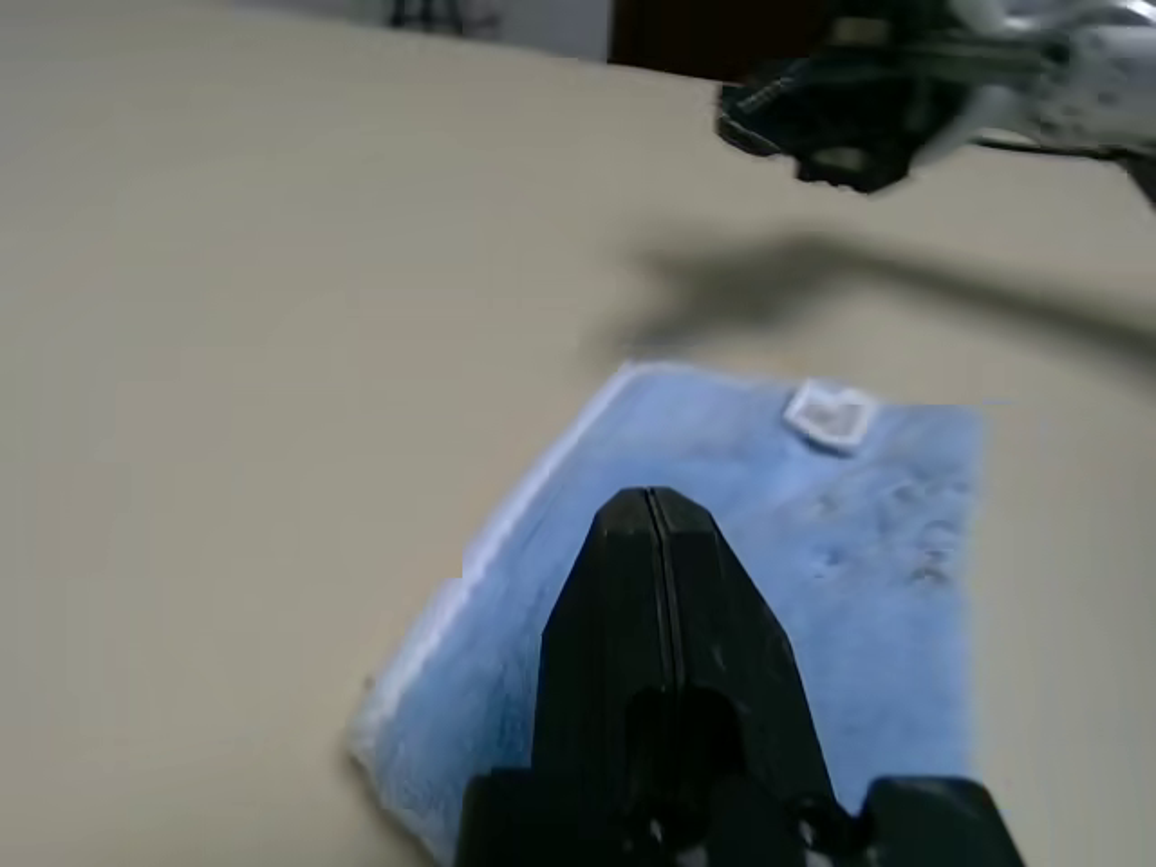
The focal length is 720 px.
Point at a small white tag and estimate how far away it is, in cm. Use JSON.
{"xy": [833, 416], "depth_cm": 23.7}
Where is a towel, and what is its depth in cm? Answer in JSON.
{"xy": [849, 540], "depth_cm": 20.0}
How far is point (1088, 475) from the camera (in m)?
0.244
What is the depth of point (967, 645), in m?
0.186
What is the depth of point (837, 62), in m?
0.250
